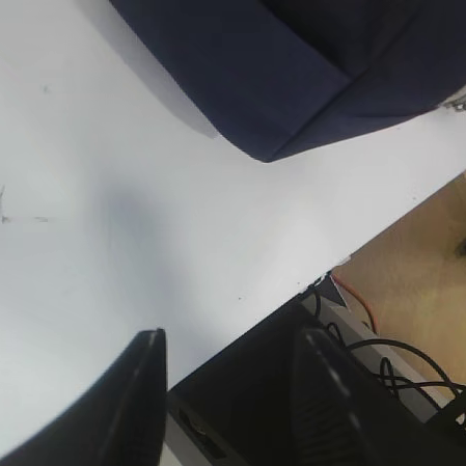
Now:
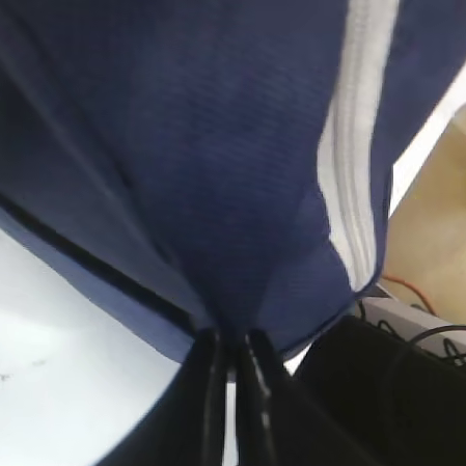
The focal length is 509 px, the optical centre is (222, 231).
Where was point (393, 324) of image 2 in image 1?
[341, 328]
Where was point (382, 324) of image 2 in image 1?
[331, 326]
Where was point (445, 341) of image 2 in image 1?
[384, 360]
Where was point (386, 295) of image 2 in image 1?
[343, 304]
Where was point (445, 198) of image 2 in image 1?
[428, 240]
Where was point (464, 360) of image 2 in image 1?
[394, 382]
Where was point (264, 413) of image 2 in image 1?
on the gripper
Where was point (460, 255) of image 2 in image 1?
[419, 296]
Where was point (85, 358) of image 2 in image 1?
[84, 231]
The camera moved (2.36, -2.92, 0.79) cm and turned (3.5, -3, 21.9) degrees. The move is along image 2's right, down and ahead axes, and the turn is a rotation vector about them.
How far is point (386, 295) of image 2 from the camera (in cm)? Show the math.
Same point in image 1: (343, 304)
Lens distortion: small
Without the rotation = (343, 304) rotated by (-3.5, 3, -21.9) degrees = (397, 280)
Disparity in y = 280 - 295 = -15 px
Pixels from centre = 280 - 231 = 49 px
Depth = (focal length × move down - pixels from centre × move ahead) / disparity = (509 × (-2.92) - 49 × 0.79) / (-15) = (-1486.28 - 38.71) / (-15) = -1524.99 / (-15) = 101.7 cm
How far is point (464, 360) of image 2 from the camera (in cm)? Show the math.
Same point in image 1: (394, 382)
Lens distortion: small
Without the rotation = (394, 382) rotated by (-3.5, 3, -21.9) degrees = (479, 336)
Disparity in y = 336 - 360 = -24 px
Pixels from centre = 336 - 231 = 105 px
Depth = (focal length × move down - pixels from centre × move ahead) / disparity = (509 × (-2.92) - 105 × 0.79) / (-24) = (-1486.28 - 82.95) / (-24) = -1569.23 / (-24) = 65.4 cm
